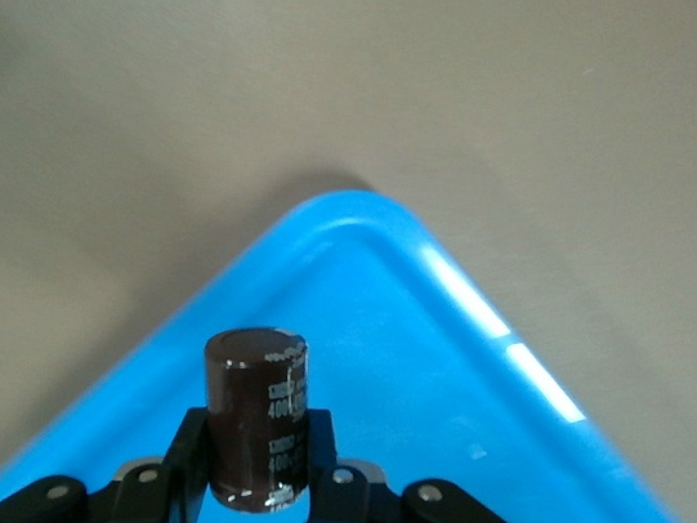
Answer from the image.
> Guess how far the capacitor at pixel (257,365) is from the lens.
13.3 cm
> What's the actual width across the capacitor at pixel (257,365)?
2.8 cm
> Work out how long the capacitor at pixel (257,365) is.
5.1 cm
